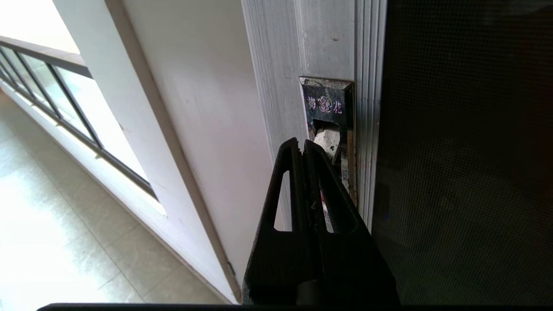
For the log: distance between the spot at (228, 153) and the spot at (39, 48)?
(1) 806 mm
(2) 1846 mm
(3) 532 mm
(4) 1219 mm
2
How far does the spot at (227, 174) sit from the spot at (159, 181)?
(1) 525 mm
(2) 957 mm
1
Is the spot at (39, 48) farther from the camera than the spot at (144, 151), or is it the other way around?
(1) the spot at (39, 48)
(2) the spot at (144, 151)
1
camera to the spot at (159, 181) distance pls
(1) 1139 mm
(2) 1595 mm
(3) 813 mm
1
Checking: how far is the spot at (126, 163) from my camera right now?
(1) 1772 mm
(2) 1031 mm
1
